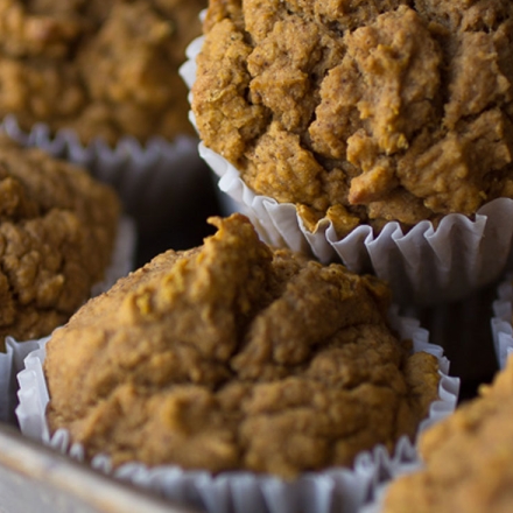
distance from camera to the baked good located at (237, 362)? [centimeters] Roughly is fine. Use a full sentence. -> From the lens, the baked good located at (237, 362) is about 19 cm away.
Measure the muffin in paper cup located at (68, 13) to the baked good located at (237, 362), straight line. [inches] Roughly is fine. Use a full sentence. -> The straight-line distance between the muffin in paper cup located at (68, 13) and the baked good located at (237, 362) is 4 in.
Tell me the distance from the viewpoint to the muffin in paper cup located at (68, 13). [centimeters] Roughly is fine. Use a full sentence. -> Looking through the camera, the muffin in paper cup located at (68, 13) is about 27 cm away.
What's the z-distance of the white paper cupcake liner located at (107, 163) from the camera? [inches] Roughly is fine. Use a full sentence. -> Looking through the camera, the white paper cupcake liner located at (107, 163) is about 11 in away.
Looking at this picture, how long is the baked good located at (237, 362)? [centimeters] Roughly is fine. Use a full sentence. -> The length of the baked good located at (237, 362) is about 6 cm.
